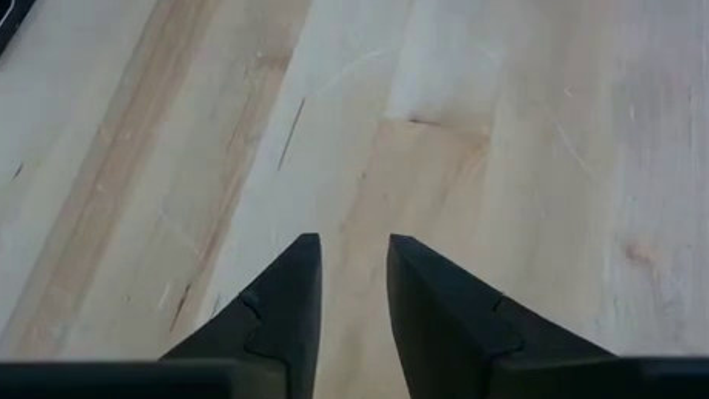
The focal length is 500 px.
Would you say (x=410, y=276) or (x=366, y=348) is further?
(x=366, y=348)

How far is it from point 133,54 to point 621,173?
213mm

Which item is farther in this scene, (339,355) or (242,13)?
(242,13)

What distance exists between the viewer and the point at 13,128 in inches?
8.29

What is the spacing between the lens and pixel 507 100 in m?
0.209

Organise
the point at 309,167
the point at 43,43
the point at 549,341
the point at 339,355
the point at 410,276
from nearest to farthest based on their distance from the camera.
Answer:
the point at 549,341, the point at 410,276, the point at 339,355, the point at 309,167, the point at 43,43

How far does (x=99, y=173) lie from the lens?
201 mm

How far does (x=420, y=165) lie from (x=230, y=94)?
0.087 m

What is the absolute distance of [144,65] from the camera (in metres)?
0.221

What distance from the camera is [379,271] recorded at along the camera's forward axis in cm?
18.4

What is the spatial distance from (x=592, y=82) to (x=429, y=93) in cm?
6.6

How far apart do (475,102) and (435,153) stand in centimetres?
2.9

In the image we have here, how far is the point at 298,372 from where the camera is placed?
6.3cm

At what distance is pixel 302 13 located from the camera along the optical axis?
0.229 meters

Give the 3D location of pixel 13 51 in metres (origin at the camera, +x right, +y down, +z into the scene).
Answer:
(-0.165, -0.071, 0.226)

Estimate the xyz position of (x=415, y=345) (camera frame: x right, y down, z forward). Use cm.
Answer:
(1.0, 2.6, 9.1)

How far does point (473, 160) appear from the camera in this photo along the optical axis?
19.9cm

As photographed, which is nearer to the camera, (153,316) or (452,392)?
(452,392)

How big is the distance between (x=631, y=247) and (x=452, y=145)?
2.84 inches

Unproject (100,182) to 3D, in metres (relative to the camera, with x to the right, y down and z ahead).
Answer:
(-0.105, -0.007, 0.200)

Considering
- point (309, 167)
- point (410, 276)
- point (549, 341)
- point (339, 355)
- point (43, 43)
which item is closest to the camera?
point (549, 341)

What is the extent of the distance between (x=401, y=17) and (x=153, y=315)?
0.163 metres

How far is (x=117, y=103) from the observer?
21.3 centimetres
